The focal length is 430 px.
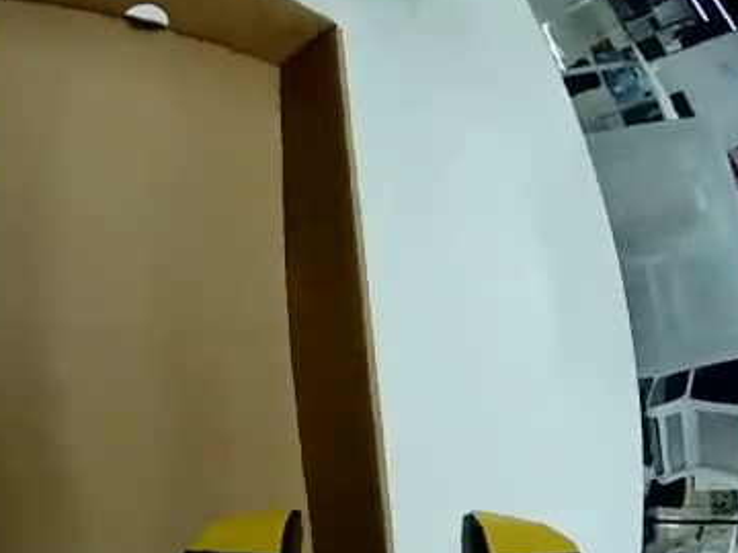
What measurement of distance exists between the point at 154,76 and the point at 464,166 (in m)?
0.32

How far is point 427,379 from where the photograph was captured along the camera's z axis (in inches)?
12.63

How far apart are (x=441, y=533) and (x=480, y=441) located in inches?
3.42

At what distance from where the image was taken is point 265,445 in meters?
0.15

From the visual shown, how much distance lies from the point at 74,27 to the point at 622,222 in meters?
0.88

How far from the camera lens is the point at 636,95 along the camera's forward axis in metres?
2.70

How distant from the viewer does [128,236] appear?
0.13 meters

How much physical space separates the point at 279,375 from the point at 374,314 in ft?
0.46

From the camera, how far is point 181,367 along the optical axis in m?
0.14

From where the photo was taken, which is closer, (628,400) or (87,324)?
(87,324)

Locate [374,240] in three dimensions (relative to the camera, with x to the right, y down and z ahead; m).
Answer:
(0.004, -0.026, 0.317)

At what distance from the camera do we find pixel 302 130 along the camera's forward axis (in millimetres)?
185

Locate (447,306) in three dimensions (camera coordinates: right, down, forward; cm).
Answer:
(6.5, 2.4, 35.3)

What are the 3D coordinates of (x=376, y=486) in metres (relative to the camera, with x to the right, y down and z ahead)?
(0.003, 0.078, 0.147)

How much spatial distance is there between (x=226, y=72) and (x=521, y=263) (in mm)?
354

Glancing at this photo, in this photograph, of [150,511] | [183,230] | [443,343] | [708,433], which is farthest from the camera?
[708,433]

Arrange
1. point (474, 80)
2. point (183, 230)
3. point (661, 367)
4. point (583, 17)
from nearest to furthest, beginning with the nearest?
1. point (183, 230)
2. point (474, 80)
3. point (661, 367)
4. point (583, 17)

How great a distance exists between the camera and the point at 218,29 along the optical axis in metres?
0.17

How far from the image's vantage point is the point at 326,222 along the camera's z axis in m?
0.17

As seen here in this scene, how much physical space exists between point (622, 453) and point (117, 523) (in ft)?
2.13

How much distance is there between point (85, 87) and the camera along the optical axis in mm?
125

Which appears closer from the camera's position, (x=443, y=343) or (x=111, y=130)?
(x=111, y=130)

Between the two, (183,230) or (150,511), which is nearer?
(150,511)
